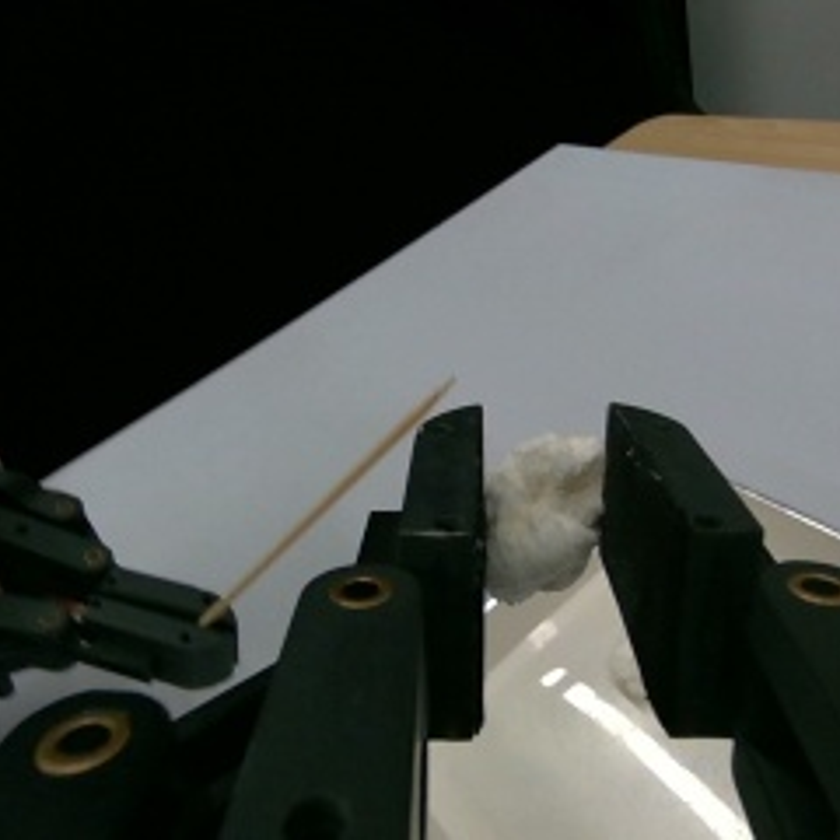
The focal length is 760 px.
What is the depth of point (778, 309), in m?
0.342
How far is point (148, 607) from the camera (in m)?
0.216
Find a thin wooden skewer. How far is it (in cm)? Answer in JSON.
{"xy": [344, 481], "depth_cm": 34.5}
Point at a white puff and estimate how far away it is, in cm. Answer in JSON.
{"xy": [540, 491], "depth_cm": 9.6}
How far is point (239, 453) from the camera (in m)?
0.420
